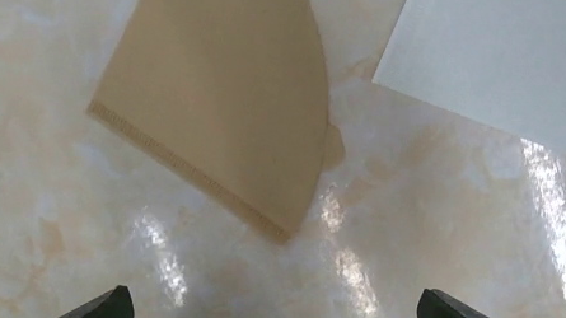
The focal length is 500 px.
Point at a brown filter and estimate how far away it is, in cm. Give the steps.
Position in the image: (213, 84)
Opposite edges: (140, 1), (327, 114)
Apparent size = √((327 − 140)² + (114 − 1)²) = 218 px
Actual size ≈ 9.7 cm
Distance from the camera = focal length × actual size ÷ apparent size = 500 × 9.7 ÷ 218 = 22.2 cm
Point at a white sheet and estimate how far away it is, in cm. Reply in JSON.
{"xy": [546, 31], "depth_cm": 18.4}
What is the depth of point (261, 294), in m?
0.24
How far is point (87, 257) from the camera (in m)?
0.26
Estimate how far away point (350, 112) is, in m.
0.21
